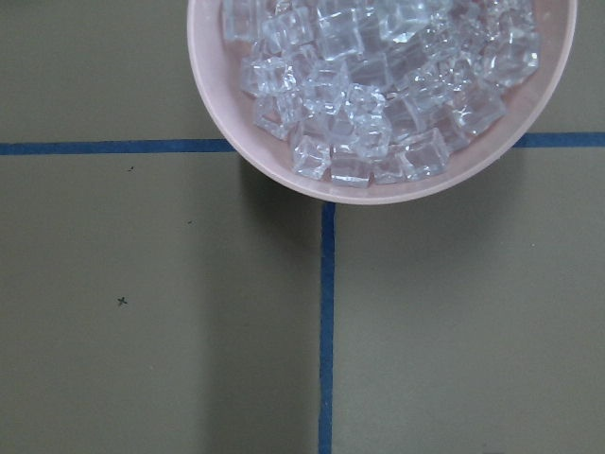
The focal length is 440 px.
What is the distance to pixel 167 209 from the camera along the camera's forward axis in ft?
1.142

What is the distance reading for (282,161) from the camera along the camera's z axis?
268 millimetres

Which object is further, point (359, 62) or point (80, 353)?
point (80, 353)

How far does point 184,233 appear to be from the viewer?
34.6cm

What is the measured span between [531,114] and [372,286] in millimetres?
160

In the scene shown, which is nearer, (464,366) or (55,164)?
(464,366)

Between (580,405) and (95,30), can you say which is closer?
(580,405)

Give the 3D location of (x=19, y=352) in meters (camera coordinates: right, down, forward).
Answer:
(-0.240, 0.107, 0.367)

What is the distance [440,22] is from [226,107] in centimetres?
13.5

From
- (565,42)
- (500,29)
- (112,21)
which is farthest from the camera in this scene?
(112,21)

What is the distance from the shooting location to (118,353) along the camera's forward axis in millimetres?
355

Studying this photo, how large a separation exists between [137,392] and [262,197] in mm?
188

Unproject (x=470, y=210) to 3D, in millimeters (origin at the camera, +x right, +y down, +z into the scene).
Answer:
(121, -11, 316)

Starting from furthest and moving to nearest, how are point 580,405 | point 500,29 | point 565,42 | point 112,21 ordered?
point 112,21
point 580,405
point 500,29
point 565,42

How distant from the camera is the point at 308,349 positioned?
33.4cm

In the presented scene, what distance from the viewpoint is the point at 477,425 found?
0.317 meters

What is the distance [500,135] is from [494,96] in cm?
3.3

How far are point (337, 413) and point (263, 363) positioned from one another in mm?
68

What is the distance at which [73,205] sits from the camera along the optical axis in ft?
1.178

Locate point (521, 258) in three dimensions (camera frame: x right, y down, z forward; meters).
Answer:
(0.155, 0.024, 0.312)

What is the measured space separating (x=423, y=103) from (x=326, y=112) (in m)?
0.058

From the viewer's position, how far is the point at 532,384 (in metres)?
0.312

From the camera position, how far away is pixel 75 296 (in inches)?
14.16
